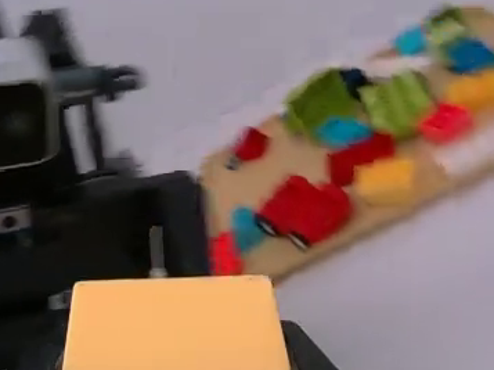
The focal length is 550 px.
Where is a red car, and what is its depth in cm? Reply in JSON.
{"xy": [305, 211], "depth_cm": 49.3}
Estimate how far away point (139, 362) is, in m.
0.076
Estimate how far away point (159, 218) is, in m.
0.221
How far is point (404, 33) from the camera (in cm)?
63.2
